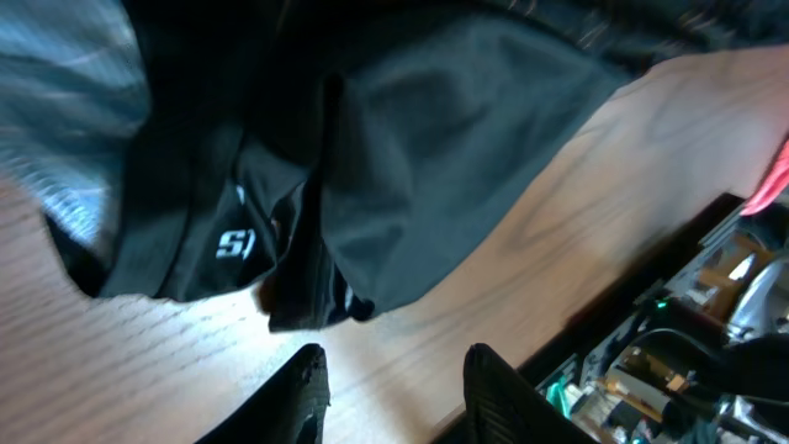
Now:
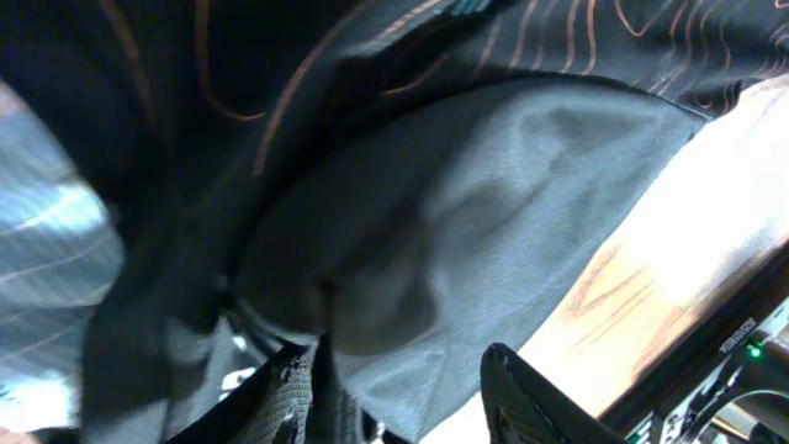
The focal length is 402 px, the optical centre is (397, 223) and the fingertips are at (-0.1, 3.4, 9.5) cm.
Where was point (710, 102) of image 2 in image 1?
[625, 64]
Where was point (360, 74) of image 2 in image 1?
out of view
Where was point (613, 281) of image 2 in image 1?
[548, 223]
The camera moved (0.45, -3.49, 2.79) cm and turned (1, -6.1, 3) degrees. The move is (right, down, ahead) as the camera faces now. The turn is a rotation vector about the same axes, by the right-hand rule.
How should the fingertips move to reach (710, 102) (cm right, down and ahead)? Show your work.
Same point in image 1: (625, 64)
Lens distortion: small
Without the rotation = (625, 64) rotated by (-1, 6.1, -3) degrees = (674, 48)
Disparity in y = 48 - 102 = -54 px
Pixels from centre = 48 - 223 = -175 px
Depth = (focal length * move down - pixels from centre * move ahead) / disparity = (402 * (-3.49) - (-175) * 2.79) / (-54) = (-1402.98 - (-488.25)) / (-54) = -914.73 / (-54) = 16.9 cm
Right of the camera = (x - centre x) * depth / focal length = (710 - 397) * 16.9 / 402 = 13.2 cm
Down from the camera = (y - centre y) * depth / focal length = (102 - 223) * 16.9 / 402 = -5.1 cm
From the fingertips = (right, down, depth) - fingertips = (13.2, -5.1, 16.9) - (-0.1, 3.4, 9.5) = (13.3, -8.5, 7.4) cm
Would the fingertips close on that exact spot? no
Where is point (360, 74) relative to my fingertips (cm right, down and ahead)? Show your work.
Same point in image 1: out of view, so can't triangulate
Depth by eye: about 9.4 cm
Right of the camera = (x - centre x) * depth / focal length = (360 - 397) * 9.4 / 402 = -0.9 cm
Down from the camera = (y - centre y) * depth / focal length = (74 - 223) * 9.4 / 402 = -3.5 cm
From the fingertips = (right, down, depth) - fingertips = (-0.9, -3.5, 9.4) - (-0.1, 3.4, 9.5) = (-0.8, -6.9, -0.1) cm
Would the fingertips close on that exact spot? no
